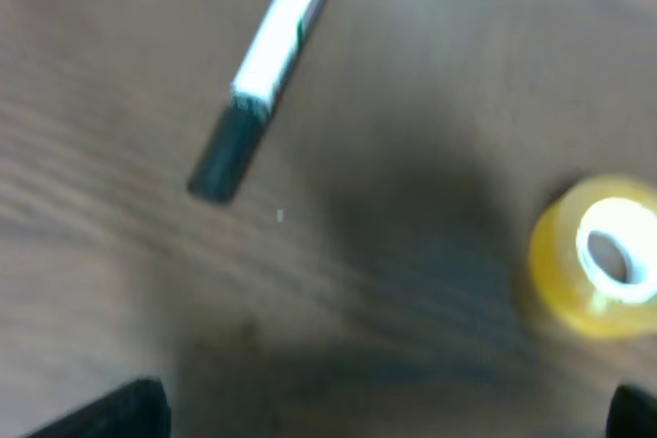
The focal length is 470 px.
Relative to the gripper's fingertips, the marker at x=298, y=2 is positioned 33 millimetres left, 75 millimetres up and 138 millimetres forward.
